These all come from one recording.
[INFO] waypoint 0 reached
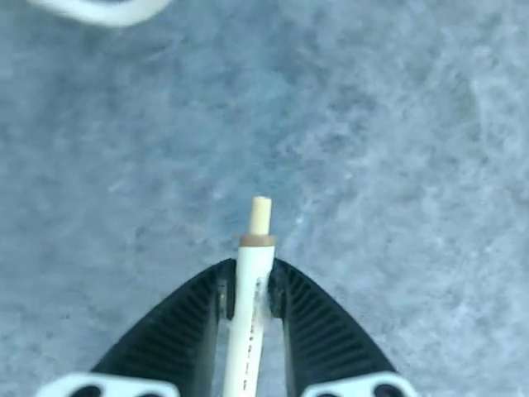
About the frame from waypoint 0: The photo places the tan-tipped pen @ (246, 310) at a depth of 119 millimeters.
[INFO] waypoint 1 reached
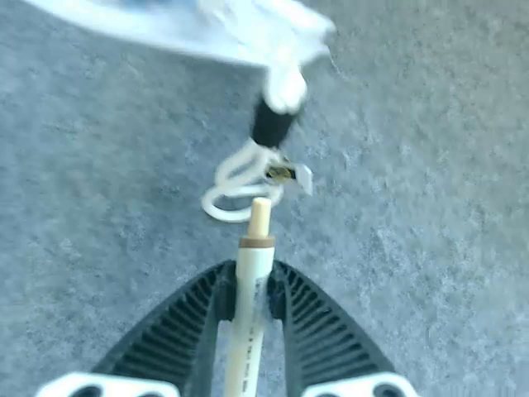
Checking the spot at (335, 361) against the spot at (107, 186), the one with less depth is the spot at (335, 361).
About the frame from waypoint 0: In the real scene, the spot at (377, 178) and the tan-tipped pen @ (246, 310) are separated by 65 millimeters, point to point.
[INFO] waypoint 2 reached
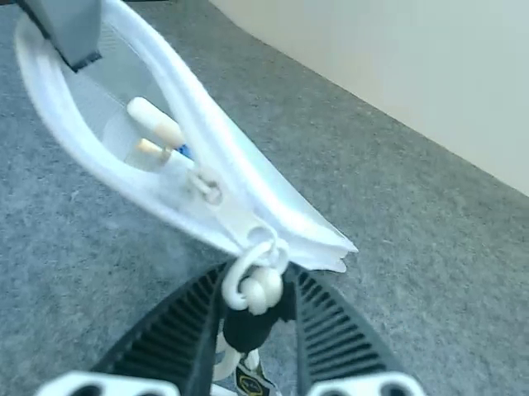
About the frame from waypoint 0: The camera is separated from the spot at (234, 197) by 135 millimeters.
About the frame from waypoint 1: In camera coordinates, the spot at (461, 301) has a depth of 238 millimeters.
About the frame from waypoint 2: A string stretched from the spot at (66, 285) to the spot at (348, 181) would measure 254 millimeters.
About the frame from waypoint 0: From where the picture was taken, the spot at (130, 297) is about 143 millimeters away.
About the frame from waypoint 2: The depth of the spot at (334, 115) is 467 millimeters.
